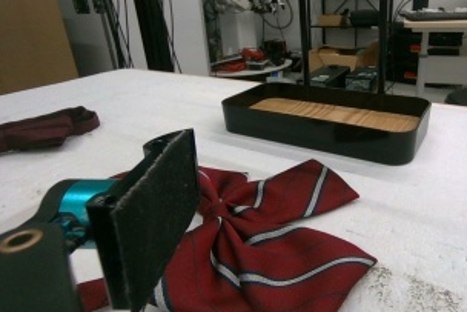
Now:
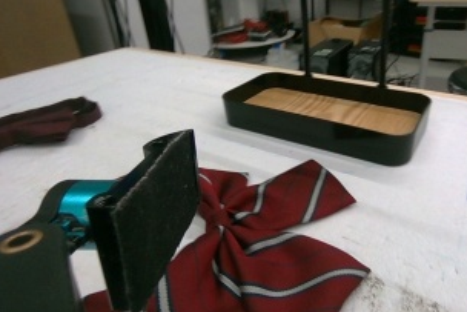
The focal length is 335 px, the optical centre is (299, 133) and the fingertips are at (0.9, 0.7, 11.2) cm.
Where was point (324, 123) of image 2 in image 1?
[326, 125]
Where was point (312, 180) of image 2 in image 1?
[313, 177]
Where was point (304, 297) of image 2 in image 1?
[308, 285]
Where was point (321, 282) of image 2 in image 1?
[326, 269]
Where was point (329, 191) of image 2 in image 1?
[331, 187]
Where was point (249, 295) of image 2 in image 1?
[249, 283]
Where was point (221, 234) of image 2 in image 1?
[220, 225]
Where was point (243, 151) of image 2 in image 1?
[242, 154]
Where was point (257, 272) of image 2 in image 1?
[257, 262]
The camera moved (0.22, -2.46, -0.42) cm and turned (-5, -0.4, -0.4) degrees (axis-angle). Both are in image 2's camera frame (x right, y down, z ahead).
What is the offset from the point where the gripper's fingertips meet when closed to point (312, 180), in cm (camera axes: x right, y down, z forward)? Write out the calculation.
Match in image 1: (313, 177)
Lens distortion: small
Without the rotation = (313, 177) rotated by (5, 0.4, 0.4) degrees = (315, 148)
Parallax in y = 148 − 180 = -32 px
Pixels from centre = 148 − 133 = 15 px
Depth = (focal length × move down − pixels from centre × move ahead) ÷ parallax = (335 × (-2.46) − 15 × (-0.42)) ÷ (-32) = (-824.1 − (-6.3)) ÷ (-32) = -817.8 ÷ (-32) = 25.6 cm
Right of the camera = (x − centre x) × depth ÷ focal length = (312 − 299) × 25.6 ÷ 335 = 1.0 cm
Down from the camera = (y − centre y) × depth ÷ focal length = (180 − 133) × 25.6 ÷ 335 = 3.6 cm
From the fingertips = (right, down, depth) − fingertips = (1.0, 3.6, 25.6) − (0.9, 0.7, 11.2) = (0.1, 2.9, 14.4) cm
Between the fingers? no
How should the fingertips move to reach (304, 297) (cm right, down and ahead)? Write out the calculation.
Match in image 1: (308, 285)
Lens distortion: small
Without the rotation = (308, 285) rotated by (5, 0.4, 0.4) degrees = (309, 251)
Parallax in y = 251 − 297 = -46 px
Pixels from centre = 251 − 133 = 118 px
Depth = (focal length × move down − pixels from centre × move ahead) ÷ parallax = (335 × (-2.46) − 118 × (-0.42)) ÷ (-46) = (-824.1 − (-49.56)) ÷ (-46) = -774.54 ÷ (-46) = 16.8 cm
Right of the camera = (x − centre x) × depth ÷ focal length = (304 − 299) × 16.8 ÷ 335 = 0.3 cm
Down from the camera = (y − centre y) × depth ÷ focal length = (297 − 133) × 16.8 ÷ 335 = 8.2 cm
From the fingertips = (right, down, depth) − fingertips = (0.3, 8.2, 16.8) − (0.9, 0.7, 11.2) = (-0.6, 7.5, 5.6) cm
Between the fingers? no
